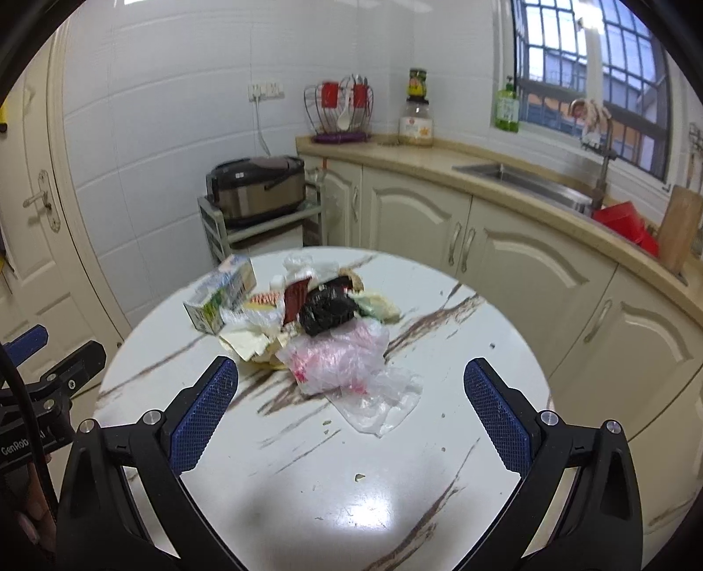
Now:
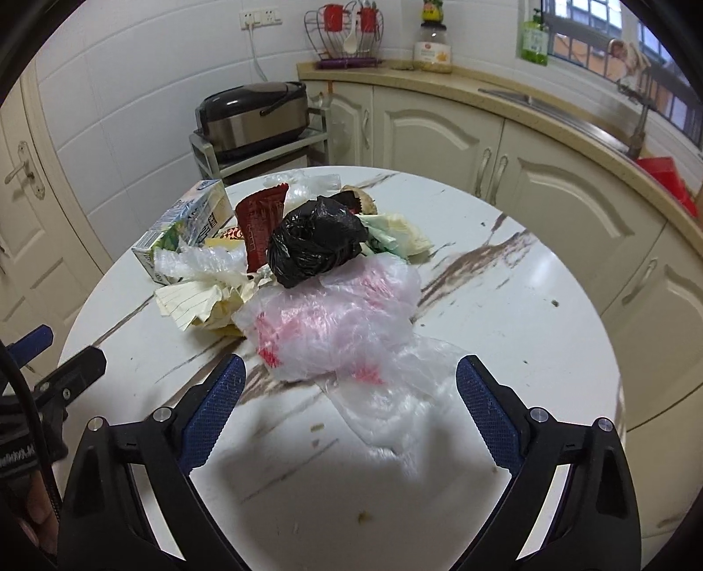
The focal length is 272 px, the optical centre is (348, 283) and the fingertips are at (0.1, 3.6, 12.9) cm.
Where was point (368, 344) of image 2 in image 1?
[358, 369]
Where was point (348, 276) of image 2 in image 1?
[346, 330]
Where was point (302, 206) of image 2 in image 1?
[322, 291]
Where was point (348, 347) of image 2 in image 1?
[347, 370]
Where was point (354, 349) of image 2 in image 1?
[350, 372]
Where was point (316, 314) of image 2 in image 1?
[328, 352]
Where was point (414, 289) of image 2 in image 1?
[385, 338]
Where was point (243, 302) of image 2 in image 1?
[281, 345]
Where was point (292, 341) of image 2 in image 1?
[314, 367]
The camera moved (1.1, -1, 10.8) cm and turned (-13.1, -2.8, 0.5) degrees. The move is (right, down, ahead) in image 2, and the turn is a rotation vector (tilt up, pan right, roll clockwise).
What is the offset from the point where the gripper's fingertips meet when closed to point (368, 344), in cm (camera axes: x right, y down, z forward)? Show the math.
In image 1: (358, 369)
Lens distortion: too large to triangulate
Estimated depth ≈ 14.1 cm
Right of the camera = (x - centre x) · depth / focal length = (368 - 348) · 14.1 / 272 = 1.0 cm
Down from the camera = (y - centre y) · depth / focal length = (344 - 283) · 14.1 / 272 = 3.2 cm
From the fingertips = (right, down, depth) - fingertips = (1.0, 3.2, 14.1) - (0.1, 3.6, 12.9) = (0.9, -0.4, 1.2) cm
Would closing now pinch that exact spot? maybe
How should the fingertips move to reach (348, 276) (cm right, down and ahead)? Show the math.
In image 1: (346, 330)
Lens distortion: too large to triangulate
Estimated depth ≈ 14.5 cm
Right of the camera = (x - centre x) · depth / focal length = (348 - 348) · 14.5 / 272 = 0.0 cm
Down from the camera = (y - centre y) · depth / focal length = (276 - 283) · 14.5 / 272 = -0.4 cm
From the fingertips = (right, down, depth) - fingertips = (0.0, -0.4, 14.5) - (0.1, 3.6, 12.9) = (-0.1, -4.0, 1.6) cm
Would closing now pinch that exact spot? no
